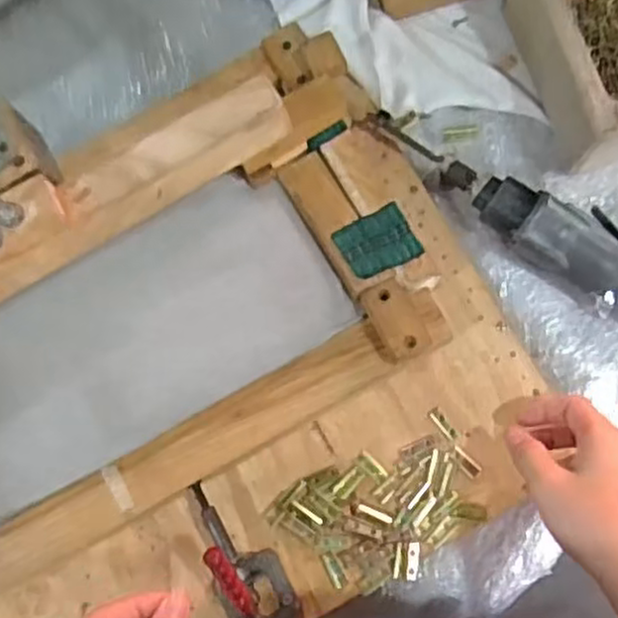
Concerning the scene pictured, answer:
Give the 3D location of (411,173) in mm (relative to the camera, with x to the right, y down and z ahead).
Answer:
(87, -113, 638)

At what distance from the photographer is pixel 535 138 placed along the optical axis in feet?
2.094

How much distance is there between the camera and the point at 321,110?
1.906 ft

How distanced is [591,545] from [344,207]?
30.2cm

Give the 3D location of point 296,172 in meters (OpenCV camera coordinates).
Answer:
(-0.010, -0.107, 0.600)

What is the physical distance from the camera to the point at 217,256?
0.570m

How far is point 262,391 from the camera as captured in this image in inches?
22.46

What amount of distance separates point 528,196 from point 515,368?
0.137 meters

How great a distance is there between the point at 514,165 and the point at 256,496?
0.353m

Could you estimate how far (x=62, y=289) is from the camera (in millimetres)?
558

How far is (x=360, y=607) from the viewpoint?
582 mm

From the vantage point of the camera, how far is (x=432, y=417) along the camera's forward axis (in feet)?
1.925

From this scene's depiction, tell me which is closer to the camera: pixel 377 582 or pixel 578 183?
pixel 377 582

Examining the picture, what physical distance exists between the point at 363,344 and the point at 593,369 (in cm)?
19.7

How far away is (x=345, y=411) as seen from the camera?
1.962ft

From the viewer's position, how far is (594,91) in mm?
573

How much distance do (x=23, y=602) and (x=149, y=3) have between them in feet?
1.755

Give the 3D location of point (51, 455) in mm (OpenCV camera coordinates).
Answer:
(-196, 112, 559)

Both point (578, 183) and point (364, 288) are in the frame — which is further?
point (578, 183)

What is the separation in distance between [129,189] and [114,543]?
0.281m
